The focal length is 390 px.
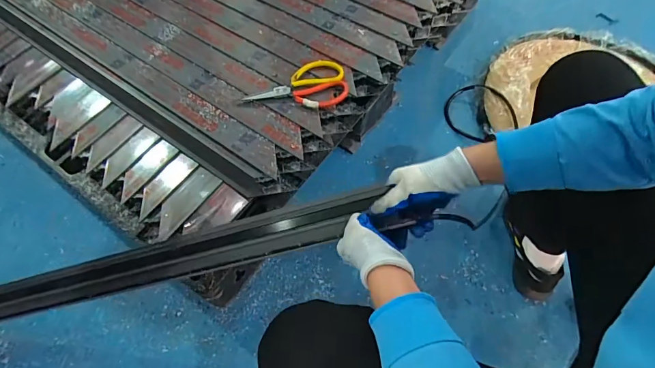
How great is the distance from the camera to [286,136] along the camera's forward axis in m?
0.678

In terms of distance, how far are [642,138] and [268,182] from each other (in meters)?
0.521

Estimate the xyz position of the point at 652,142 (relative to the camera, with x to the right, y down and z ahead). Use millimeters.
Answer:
(307, -40, 364)

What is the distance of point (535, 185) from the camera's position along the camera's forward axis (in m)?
0.464

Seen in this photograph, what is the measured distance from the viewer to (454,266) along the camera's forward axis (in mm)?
823

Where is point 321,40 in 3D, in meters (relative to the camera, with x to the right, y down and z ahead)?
(-0.012, -0.293, 0.787)

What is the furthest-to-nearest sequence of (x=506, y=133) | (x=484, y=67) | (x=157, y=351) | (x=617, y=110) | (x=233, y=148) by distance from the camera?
(x=484, y=67)
(x=157, y=351)
(x=233, y=148)
(x=506, y=133)
(x=617, y=110)

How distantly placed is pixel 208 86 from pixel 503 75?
741mm

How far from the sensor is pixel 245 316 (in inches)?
31.71

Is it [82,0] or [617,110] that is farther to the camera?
[82,0]

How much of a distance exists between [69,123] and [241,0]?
17.69 inches

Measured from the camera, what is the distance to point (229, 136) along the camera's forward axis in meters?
0.690

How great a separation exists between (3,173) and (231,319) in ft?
2.418

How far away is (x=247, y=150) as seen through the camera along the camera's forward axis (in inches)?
26.50

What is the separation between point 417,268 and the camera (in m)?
0.817

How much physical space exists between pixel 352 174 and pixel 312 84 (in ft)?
0.918

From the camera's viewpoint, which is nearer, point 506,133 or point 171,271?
point 506,133

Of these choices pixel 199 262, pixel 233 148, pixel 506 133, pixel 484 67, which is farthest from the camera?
pixel 484 67

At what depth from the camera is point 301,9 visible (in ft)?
2.713

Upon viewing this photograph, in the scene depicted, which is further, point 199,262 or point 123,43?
point 123,43

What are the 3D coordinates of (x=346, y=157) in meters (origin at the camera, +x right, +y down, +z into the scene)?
(0.049, -0.068, 0.965)

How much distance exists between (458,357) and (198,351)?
597mm

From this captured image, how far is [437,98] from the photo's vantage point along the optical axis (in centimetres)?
102.6
